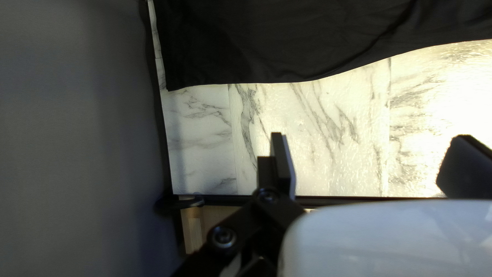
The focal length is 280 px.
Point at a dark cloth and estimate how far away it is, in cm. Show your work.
Position in the image: (246, 40)
Edges: (161, 45), (434, 45)
Size in pixels = 434 - 161 = 273 px
True size ~ 51.3 cm
Distance = focal length * true size / size in pixels = 280 * 51.3 / 273 = 52.6 cm
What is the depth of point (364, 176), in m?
0.55
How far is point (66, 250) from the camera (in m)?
0.42
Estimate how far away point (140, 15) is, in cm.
58.4
